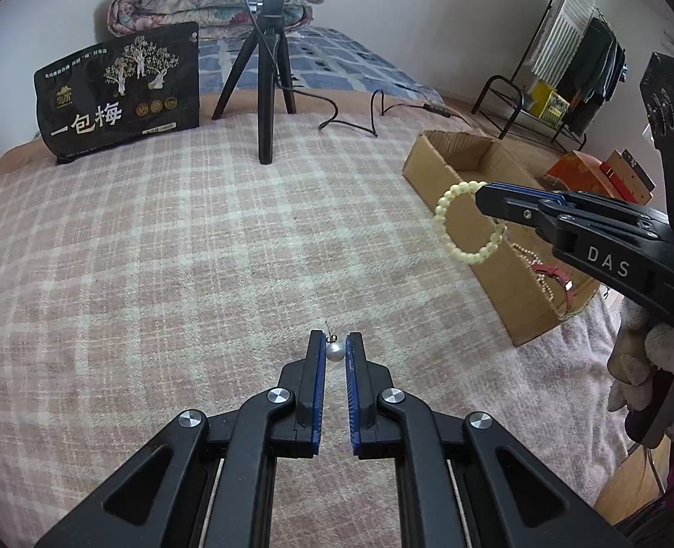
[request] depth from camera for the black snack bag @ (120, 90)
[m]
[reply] The black snack bag @ (120, 90) sits about 0.213 m away.
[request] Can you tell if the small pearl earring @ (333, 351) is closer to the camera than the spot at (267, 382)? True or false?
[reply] True.
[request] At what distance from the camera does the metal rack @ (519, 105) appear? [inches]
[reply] I'd estimate 49.9 in.
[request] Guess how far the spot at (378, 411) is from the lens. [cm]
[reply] I'd estimate 7.7 cm.
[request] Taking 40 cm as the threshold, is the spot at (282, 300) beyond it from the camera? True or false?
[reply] False.
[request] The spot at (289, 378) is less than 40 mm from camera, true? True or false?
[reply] False.
